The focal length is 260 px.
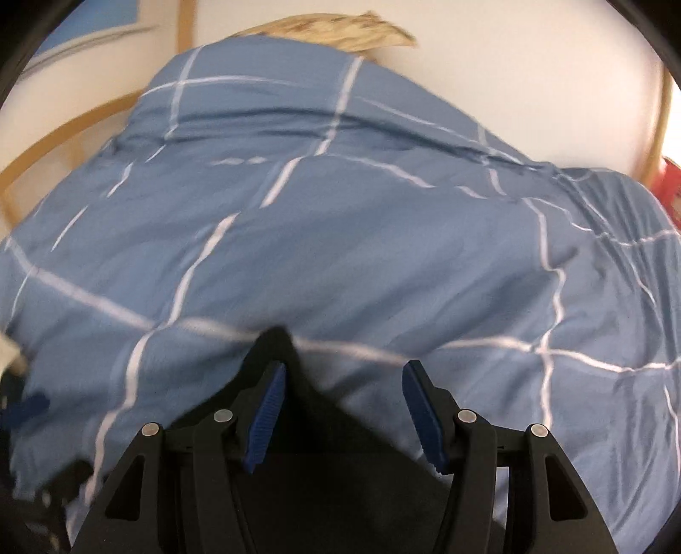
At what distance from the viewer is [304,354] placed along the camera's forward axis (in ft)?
0.524

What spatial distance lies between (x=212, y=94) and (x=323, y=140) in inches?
9.87

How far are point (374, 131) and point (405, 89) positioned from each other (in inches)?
5.48

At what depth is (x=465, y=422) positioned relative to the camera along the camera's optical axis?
0.071 metres

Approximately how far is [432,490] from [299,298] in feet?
0.473

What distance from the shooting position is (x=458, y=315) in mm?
172

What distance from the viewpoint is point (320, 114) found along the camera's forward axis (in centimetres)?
38.6

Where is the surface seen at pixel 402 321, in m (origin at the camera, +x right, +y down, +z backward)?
(0.038, 0.018, -0.171)

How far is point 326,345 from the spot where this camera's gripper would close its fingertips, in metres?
0.036

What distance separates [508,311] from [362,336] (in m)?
0.115

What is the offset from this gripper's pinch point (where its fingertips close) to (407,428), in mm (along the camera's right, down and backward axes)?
(35, 41, -5)

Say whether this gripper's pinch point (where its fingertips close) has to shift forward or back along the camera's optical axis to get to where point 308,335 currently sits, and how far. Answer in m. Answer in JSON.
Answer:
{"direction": "forward", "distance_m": 0.036}

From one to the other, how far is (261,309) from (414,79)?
2.637 ft

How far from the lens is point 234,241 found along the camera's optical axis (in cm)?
19.9

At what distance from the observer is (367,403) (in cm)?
14.3

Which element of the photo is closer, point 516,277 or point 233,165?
point 516,277

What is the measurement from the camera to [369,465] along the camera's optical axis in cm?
11.3

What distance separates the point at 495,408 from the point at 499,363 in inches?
1.25

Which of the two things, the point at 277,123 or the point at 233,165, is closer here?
the point at 233,165

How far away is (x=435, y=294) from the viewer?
18.1 centimetres

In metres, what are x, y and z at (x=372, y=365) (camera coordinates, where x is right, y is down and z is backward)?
(0.017, 0.044, -0.156)

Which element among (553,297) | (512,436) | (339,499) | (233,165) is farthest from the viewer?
(233,165)

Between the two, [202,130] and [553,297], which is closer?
[553,297]

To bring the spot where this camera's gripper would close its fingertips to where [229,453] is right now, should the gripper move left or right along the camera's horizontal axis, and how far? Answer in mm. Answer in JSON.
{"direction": "left", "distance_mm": 35}

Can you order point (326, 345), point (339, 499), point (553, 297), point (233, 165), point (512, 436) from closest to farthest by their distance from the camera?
point (512, 436) < point (339, 499) < point (326, 345) < point (553, 297) < point (233, 165)

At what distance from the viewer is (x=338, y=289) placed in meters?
0.180

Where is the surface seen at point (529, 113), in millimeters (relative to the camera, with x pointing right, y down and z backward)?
(561, -548, -503)
